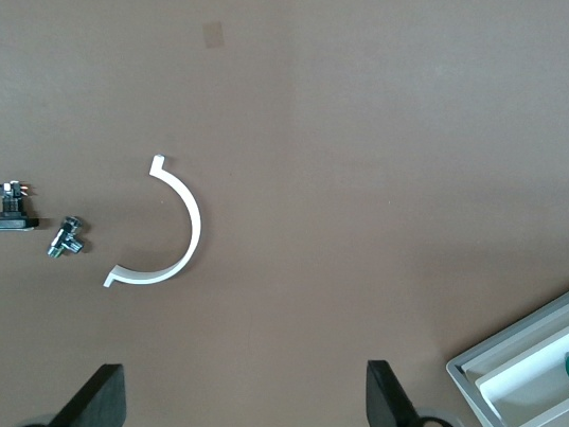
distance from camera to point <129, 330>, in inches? About 23 in.
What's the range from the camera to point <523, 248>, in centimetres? About 59 cm.
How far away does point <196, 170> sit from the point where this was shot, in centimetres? About 55 cm.
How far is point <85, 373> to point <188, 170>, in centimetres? About 35 cm.
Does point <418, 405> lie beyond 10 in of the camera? Yes.
